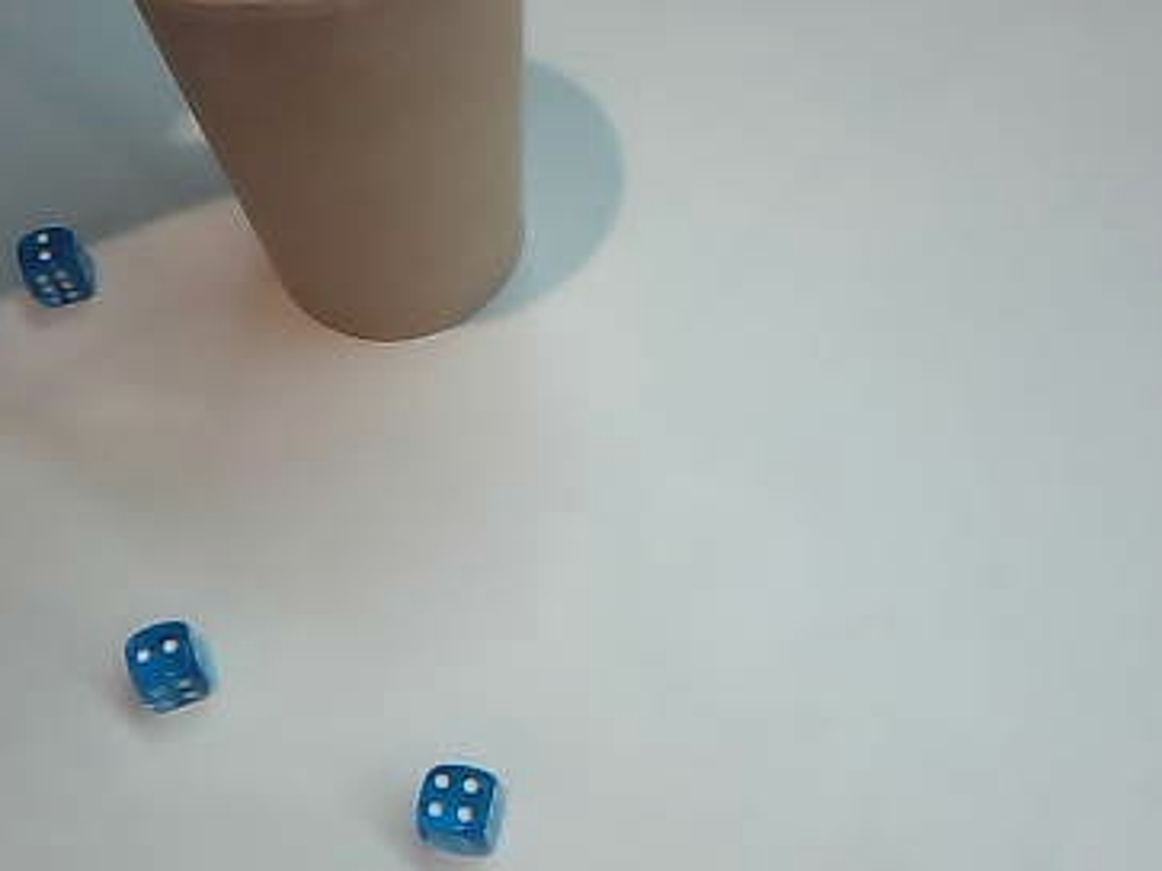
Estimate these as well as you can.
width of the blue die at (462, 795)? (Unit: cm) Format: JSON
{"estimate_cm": 1.3}
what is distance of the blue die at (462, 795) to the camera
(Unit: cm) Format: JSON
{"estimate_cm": 23.3}
